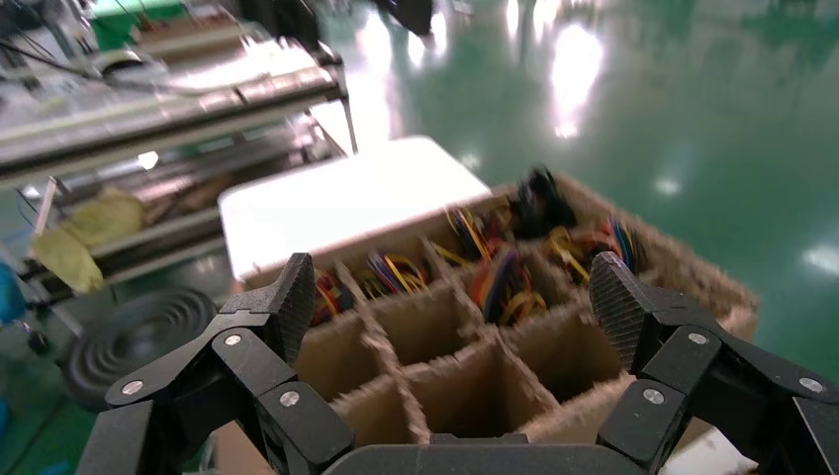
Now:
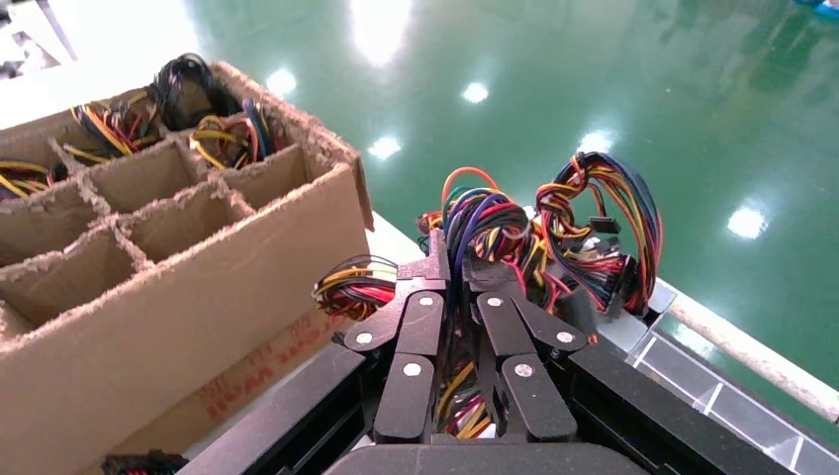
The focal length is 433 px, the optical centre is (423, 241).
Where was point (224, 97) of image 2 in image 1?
[563, 209]
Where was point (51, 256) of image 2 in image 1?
[451, 364]
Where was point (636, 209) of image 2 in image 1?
out of view
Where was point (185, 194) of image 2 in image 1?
[557, 314]
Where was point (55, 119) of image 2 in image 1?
[429, 221]
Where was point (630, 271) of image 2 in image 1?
out of view
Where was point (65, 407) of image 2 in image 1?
out of view
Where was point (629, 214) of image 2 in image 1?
out of view
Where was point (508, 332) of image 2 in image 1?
on the gripper
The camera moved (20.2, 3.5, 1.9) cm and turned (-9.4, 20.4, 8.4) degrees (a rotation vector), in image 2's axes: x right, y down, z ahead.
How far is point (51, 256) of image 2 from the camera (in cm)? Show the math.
In image 1: (451, 364)
Lens distortion: small
With the camera's turn undone = (451, 364) rotated by (9.4, -20.4, -8.4) degrees = (308, 299)
Parallax in x = 308 − 51 = 257 px
Pixels from centre = 308 − 423 = -115 px
Depth = (focal length × move right − pixels from centre × move ahead) ÷ parallax = (433 × 20.2 − (-115) × 1.9) ÷ 257 = (8746.6 − (-218.5)) ÷ 257 = 8965.1 ÷ 257 = 34.9 cm
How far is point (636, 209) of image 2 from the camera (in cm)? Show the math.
In image 1: out of view, so can't triangulate
Depth ≈ 32.3 cm
